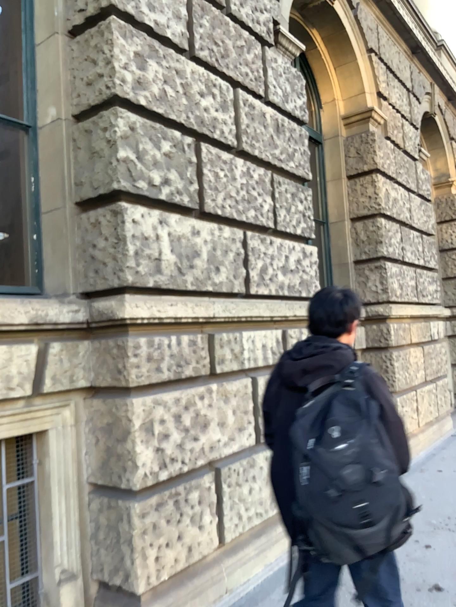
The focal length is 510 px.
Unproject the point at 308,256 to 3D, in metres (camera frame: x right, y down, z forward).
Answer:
(0.69, -0.34, 4.29)

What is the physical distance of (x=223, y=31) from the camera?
358 centimetres

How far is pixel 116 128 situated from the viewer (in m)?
2.72

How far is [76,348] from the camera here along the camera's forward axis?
2.64 meters

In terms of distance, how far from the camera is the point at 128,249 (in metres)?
2.64

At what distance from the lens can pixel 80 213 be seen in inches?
111

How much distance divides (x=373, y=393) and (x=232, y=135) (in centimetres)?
235

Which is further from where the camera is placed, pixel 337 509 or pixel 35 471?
pixel 35 471

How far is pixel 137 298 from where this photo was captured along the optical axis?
2.73 m

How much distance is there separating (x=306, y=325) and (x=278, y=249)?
1943 mm

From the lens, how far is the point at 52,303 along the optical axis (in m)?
2.57

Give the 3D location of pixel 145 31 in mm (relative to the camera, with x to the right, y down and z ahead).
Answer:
(-472, -1532, 2941)

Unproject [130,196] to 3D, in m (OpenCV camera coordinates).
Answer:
(-0.51, -0.53, 2.70)

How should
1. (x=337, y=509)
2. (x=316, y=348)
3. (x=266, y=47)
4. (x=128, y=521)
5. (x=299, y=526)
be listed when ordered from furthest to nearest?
(x=266, y=47)
(x=128, y=521)
(x=316, y=348)
(x=299, y=526)
(x=337, y=509)

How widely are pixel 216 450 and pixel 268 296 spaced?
1162 millimetres

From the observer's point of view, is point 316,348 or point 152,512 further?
point 152,512

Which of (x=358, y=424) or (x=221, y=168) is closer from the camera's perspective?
(x=358, y=424)

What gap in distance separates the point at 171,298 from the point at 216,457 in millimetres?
1007

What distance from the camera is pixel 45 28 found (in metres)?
2.99

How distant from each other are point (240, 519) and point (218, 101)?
2.72 metres

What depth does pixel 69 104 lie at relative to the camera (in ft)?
9.48

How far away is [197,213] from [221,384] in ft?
3.50

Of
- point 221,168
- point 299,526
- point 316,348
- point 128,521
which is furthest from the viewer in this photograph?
point 221,168
